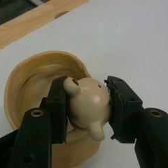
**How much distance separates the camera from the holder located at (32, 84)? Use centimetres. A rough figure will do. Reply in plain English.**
Around 13 centimetres.

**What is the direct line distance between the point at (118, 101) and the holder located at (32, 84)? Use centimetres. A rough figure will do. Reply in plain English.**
Somewhere around 9 centimetres.

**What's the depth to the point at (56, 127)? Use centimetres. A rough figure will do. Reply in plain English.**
Approximately 7 centimetres.

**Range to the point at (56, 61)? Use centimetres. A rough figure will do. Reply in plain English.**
13 centimetres, roughly.

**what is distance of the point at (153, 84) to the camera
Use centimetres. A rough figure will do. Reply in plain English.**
Maybe 21 centimetres.

